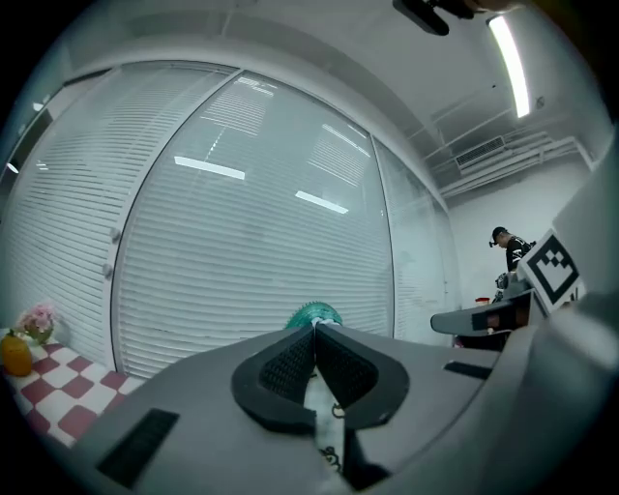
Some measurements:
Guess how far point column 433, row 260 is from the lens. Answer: 42.8 inches, roughly.
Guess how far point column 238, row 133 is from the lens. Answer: 18.0 inches, roughly.
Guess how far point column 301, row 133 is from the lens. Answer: 24.2 inches, roughly.
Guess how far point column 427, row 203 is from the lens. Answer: 53.9 inches, roughly.
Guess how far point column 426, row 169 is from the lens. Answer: 68.3 inches, roughly.
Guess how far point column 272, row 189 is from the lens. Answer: 19.3 inches, roughly.
